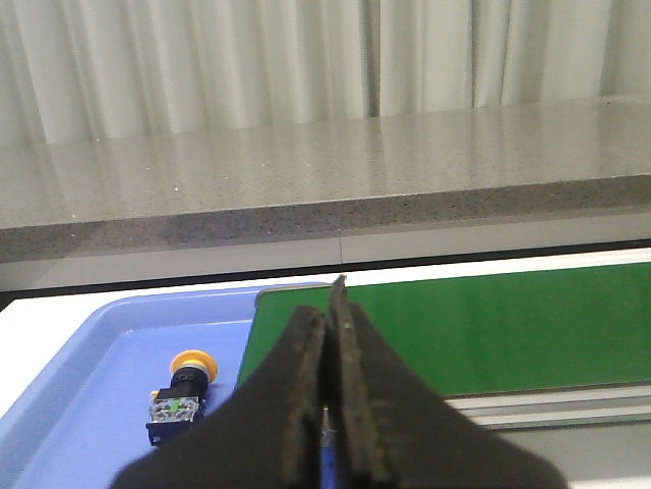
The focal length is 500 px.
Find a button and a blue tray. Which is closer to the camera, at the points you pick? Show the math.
Button: at (181, 393), depth ≈ 38.1 cm
Blue tray: at (76, 368), depth ≈ 44.7 cm
Depths: 38.1 < 44.7
Answer: button
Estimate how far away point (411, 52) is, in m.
1.105
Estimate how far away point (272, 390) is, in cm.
7.9
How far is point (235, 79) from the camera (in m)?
1.113
